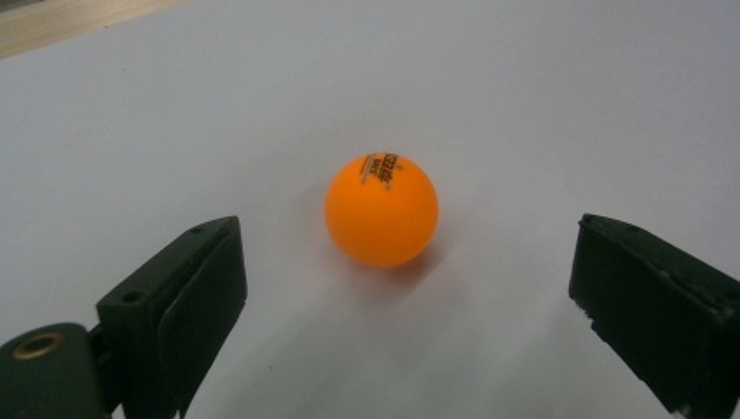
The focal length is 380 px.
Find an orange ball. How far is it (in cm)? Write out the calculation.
Location: (381, 206)
Edges: (325, 210), (437, 210)
Apparent span = 437 - 325 = 112 px
True span ~ 3.7 cm
Depth = focal length * true span / apparent span = 380 * 3.7 / 112 = 12.6 cm
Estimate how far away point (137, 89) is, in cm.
19.5
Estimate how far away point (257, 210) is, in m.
0.16
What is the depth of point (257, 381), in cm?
12.2
